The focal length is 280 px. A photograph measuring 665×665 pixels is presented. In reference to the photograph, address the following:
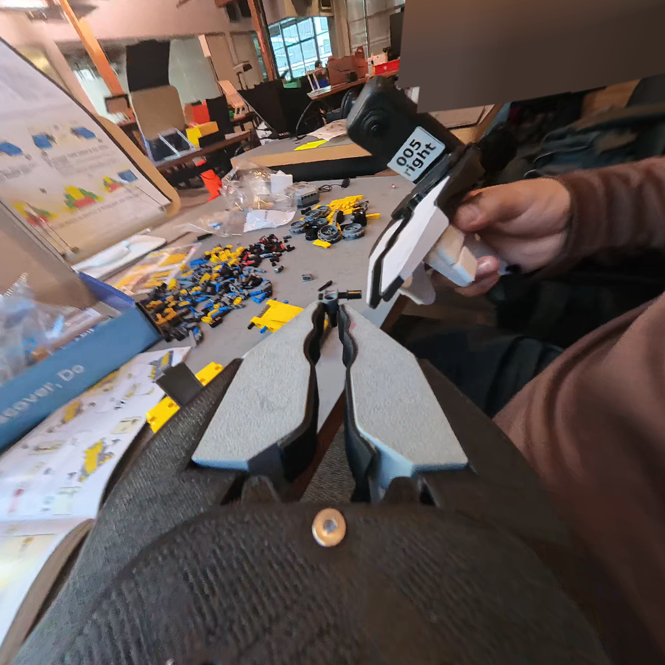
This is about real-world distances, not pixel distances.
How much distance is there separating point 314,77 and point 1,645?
16.044 feet

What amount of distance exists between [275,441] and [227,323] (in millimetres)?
325

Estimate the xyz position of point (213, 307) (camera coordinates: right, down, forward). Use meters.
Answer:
(-0.168, -0.035, 0.394)

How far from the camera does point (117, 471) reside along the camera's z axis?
0.769 feet

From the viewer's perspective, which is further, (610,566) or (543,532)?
(610,566)

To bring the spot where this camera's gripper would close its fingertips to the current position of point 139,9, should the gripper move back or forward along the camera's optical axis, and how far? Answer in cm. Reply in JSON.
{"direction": "forward", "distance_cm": 483.6}

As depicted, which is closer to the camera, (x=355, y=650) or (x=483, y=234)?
(x=355, y=650)

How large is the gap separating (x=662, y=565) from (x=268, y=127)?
1216 millimetres

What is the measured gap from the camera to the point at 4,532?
19.9 centimetres

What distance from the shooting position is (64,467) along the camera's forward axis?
0.766ft

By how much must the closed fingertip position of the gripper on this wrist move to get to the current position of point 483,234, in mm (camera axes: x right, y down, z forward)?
(129, -69, 86)

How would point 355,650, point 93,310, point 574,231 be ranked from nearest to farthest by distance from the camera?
point 355,650 → point 574,231 → point 93,310

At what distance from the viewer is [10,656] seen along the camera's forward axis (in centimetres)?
15.3

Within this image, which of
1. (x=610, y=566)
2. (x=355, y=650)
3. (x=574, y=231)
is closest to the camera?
(x=355, y=650)

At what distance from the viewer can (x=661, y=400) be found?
0.440ft

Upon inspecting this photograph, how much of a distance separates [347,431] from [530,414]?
0.617 feet

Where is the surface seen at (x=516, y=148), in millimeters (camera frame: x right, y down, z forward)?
(1442, -1440, 2186)

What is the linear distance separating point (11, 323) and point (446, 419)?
0.406m

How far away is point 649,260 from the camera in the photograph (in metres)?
0.268

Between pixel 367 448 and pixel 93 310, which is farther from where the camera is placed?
pixel 93 310

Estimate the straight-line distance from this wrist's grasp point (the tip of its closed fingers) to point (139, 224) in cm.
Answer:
62.0

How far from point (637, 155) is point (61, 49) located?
8.179 meters

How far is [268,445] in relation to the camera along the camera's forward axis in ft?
0.221

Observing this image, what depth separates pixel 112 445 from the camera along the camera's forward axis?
0.796 feet

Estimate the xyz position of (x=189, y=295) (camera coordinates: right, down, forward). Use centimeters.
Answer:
(-22.4, -5.8, 43.7)

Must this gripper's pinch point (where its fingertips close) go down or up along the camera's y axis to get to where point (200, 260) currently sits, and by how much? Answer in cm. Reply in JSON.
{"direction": "up", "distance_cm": 12.2}

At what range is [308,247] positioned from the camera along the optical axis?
49.1 cm
